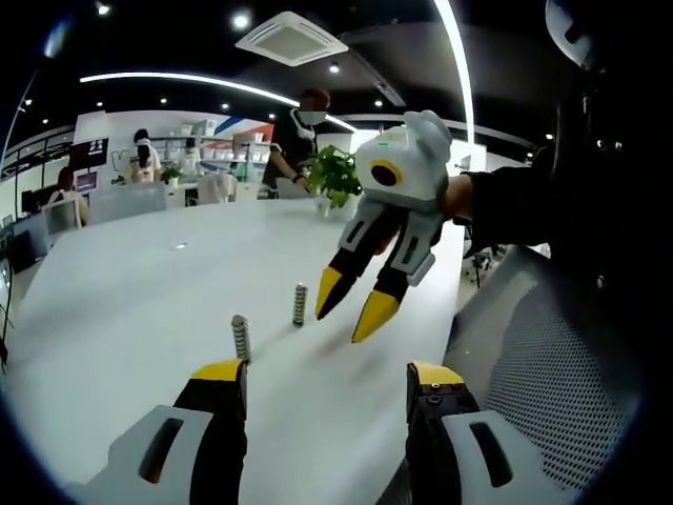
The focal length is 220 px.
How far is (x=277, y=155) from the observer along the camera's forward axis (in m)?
1.381

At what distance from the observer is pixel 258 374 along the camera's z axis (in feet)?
0.632

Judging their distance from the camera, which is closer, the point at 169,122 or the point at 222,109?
the point at 169,122

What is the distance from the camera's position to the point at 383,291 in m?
0.177

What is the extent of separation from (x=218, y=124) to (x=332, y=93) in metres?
2.736

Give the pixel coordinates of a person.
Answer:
(299, 137)

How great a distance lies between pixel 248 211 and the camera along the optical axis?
965 mm

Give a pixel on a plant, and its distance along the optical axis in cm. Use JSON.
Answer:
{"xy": [334, 174], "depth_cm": 88.0}

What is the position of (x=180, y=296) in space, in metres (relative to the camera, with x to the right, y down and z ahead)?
(-0.237, 0.055, 0.283)

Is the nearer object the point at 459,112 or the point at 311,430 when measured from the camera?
the point at 311,430

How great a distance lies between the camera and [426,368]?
9.7 centimetres

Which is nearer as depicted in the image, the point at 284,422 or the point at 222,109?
the point at 284,422

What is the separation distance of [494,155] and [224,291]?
5.749 m

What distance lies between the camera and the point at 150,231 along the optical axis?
0.543 metres

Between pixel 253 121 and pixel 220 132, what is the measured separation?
85.1 cm

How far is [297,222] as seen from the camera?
2.792 feet

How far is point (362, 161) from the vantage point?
6.59 inches

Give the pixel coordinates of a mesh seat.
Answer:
[546, 369]

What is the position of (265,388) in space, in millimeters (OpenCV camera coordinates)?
(-64, 120, 178)

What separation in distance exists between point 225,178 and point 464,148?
5042 millimetres
